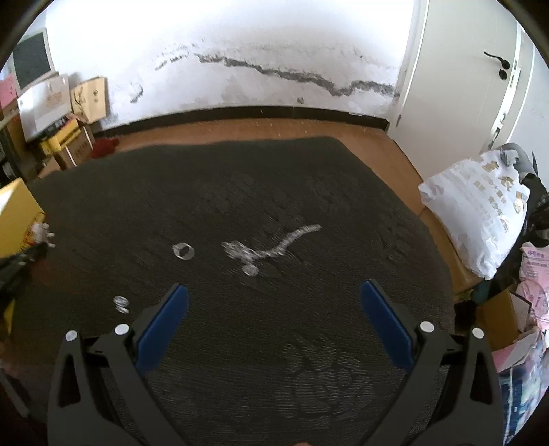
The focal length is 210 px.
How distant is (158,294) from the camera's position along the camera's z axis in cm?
18.9

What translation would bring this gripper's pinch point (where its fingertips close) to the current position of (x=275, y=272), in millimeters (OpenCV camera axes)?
(-1, 13, 87)

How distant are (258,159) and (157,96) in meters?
1.420

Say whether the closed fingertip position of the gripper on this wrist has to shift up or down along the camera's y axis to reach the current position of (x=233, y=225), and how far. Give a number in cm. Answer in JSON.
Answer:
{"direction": "up", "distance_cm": 3.5}

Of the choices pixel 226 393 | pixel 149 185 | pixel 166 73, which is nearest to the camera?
pixel 226 393

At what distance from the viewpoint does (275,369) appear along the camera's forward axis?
0.508 ft

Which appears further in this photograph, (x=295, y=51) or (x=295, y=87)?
(x=295, y=87)

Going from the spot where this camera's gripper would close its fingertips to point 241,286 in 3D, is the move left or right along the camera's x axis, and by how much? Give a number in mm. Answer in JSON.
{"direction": "left", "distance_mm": 36}

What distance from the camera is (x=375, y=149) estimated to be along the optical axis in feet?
4.211

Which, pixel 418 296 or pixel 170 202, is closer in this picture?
pixel 418 296

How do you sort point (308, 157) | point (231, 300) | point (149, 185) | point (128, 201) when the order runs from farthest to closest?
point (308, 157) → point (149, 185) → point (128, 201) → point (231, 300)

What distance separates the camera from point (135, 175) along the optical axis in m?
0.303

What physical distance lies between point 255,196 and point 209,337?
187 mm

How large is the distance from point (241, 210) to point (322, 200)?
0.368 ft

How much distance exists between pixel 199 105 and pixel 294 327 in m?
1.565

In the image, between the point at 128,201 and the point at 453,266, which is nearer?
the point at 128,201

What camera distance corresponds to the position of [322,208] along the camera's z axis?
0.278m

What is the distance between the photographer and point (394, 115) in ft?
4.367

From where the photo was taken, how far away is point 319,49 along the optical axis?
1.027 metres

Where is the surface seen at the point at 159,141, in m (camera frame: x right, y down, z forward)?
(-0.800, -0.575, 1.210)

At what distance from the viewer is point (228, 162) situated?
32.9 centimetres

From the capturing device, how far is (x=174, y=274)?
0.673 feet

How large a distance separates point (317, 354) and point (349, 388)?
0.049 meters

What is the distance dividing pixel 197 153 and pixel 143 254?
210mm

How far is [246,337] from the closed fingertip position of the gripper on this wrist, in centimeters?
8.4

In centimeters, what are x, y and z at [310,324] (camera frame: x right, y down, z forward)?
(3.3, 9.5, 18.3)

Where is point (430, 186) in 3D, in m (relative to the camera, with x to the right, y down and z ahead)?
(0.543, -0.137, 0.586)
